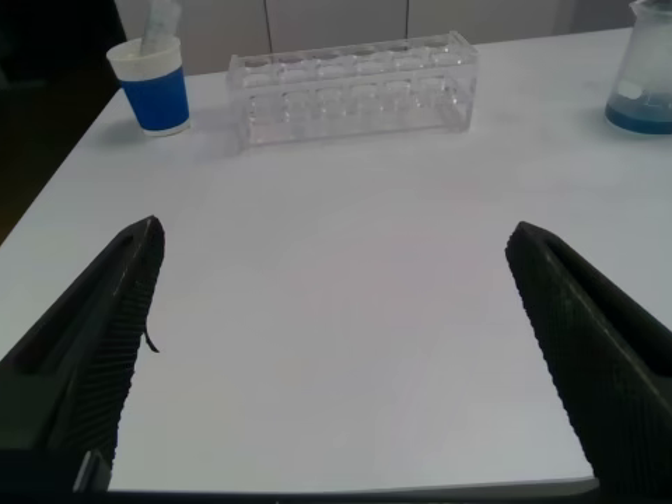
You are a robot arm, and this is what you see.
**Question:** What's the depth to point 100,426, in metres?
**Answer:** Roughly 0.077 m from the viewpoint.

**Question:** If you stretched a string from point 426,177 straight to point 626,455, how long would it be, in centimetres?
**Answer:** Estimated: 34.5 cm.

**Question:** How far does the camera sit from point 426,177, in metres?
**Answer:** About 0.409 m from the camera.

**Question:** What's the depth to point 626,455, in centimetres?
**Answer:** Maybe 8.1 cm.

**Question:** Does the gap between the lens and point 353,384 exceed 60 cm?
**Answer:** No.

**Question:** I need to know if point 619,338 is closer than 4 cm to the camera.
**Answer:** No.

